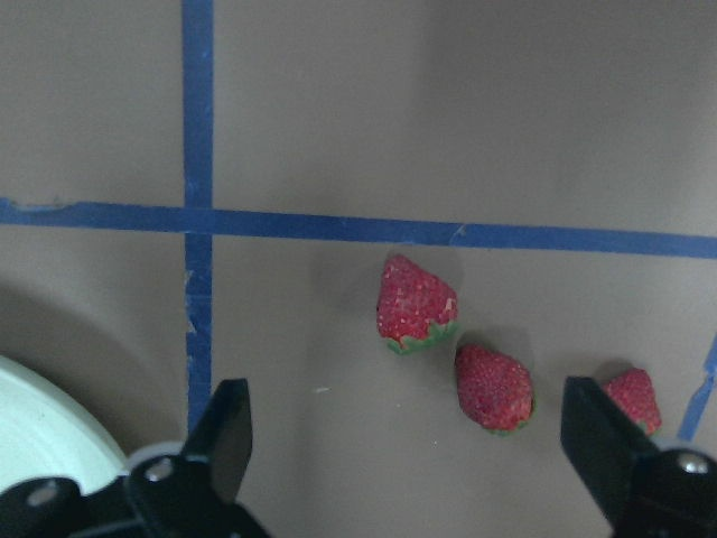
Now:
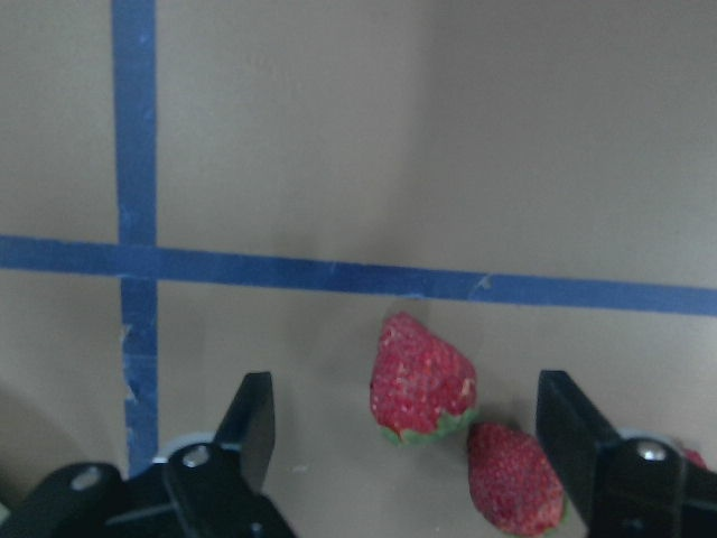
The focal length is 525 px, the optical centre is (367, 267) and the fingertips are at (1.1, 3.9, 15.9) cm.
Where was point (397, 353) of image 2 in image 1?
[396, 282]
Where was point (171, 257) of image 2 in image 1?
[224, 216]
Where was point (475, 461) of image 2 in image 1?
[461, 372]
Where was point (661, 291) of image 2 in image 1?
[601, 235]
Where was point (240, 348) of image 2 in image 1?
[276, 286]
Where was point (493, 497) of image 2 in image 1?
[476, 397]
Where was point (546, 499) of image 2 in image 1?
[517, 396]
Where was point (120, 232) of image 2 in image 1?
[185, 198]
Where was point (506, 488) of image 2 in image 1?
[486, 389]
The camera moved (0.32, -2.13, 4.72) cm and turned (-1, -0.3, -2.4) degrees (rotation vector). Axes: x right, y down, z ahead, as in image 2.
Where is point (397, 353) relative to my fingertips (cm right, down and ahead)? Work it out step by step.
Same point in image 1: (396, 282)
Lens distortion: small
Corrected for the turn = (396, 282) rotated by (1, 0.3, 2.4) degrees = (398, 274)
Shift in y = 274 − 353 = -79 px
Pixels from centre = 274 − 267 = 7 px
Depth = (focal length × move down − pixels from centre × move ahead) ÷ shift = (525 × (-2.13) − 7 × 4.72) ÷ (-79) = (-1118.25 − 33.04) ÷ (-79) = -1151.29 ÷ (-79) = 14.6 cm
Right of the camera = (x − centre x) × depth ÷ focal length = (397 − 367) × 14.6 ÷ 525 = 0.8 cm
Down from the camera = (y − centre y) × depth ÷ focal length = (353 − 267) × 14.6 ÷ 525 = 2.4 cm
Offset = (right, down, depth) − fingertips = (0.8, 2.4, 14.6) − (1.1, 3.9, 15.9) = (-0.3, -1.5, -1.3) cm
Between the fingers? maybe
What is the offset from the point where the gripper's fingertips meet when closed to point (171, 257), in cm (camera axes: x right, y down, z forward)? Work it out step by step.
Same point in image 1: (224, 216)
Lens distortion: small
Corrected for the turn = (224, 216) rotated by (1, 0.3, 2.4) degrees = (229, 201)
Shift in x = 229 − 171 = 58 px
Pixels from centre = 229 − 367 = -138 px
Depth = (focal length × move right − pixels from centre × move ahead) ÷ shift = (525 × 0.32 − (-138) × 4.72) ÷ 58 = (168 − (-651.36)) ÷ 58 = 819.36 ÷ 58 = 14.1 cm
Right of the camera = (x − centre x) × depth ÷ focal length = (171 − 367) × 14.1 ÷ 525 = -5.3 cm
Down from the camera = (y − centre y) × depth ÷ focal length = (257 − 267) × 14.1 ÷ 525 = -0.3 cm
Offset = (right, down, depth) − fingertips = (-5.3, -0.3, 14.1) − (1.1, 3.9, 15.9) = (-6.4, -4.2, -1.8) cm
Between the fingers? no
